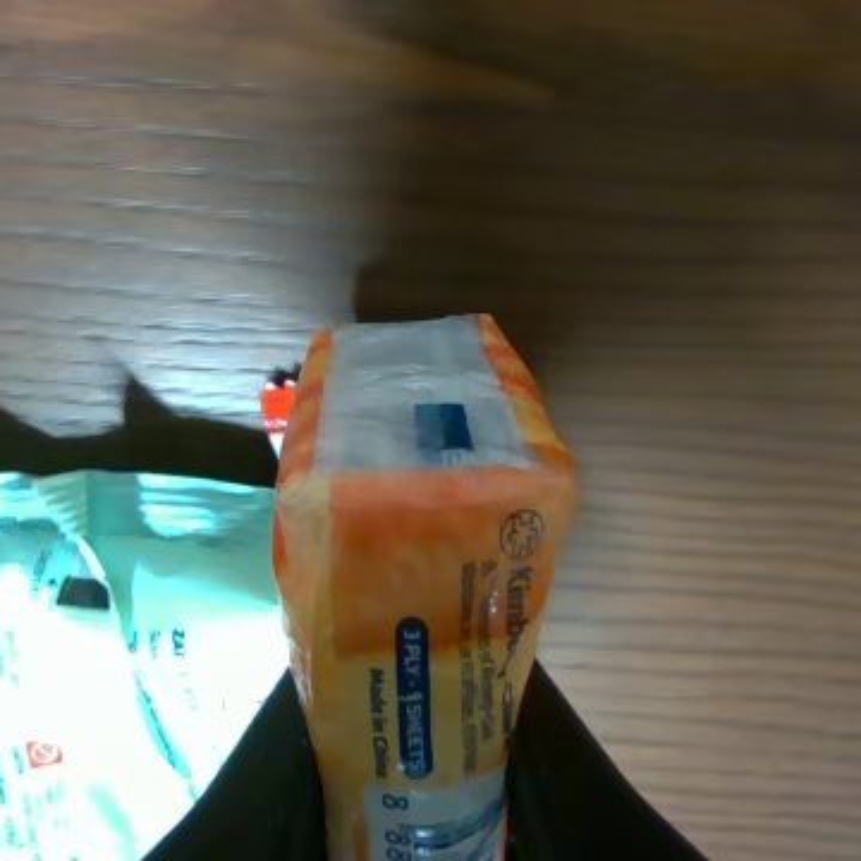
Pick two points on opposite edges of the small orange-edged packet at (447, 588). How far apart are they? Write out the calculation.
True span ≈ 2.3 cm
Endpoints: (281, 588), (548, 588)
Apparent span = 548 - 281 = 267 px
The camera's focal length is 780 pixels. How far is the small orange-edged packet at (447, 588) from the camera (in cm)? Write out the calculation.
Depth = focal length · true span / apparent span = 780 · 2.3 / 267 = 6.7 cm
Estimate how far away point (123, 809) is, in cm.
13.0
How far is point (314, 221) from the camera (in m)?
0.12
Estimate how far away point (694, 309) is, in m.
0.12
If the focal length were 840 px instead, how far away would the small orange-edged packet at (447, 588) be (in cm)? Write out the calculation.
Depth = focal length · true span / apparent span = 840 · 2.3 / 267 = 7.2 cm
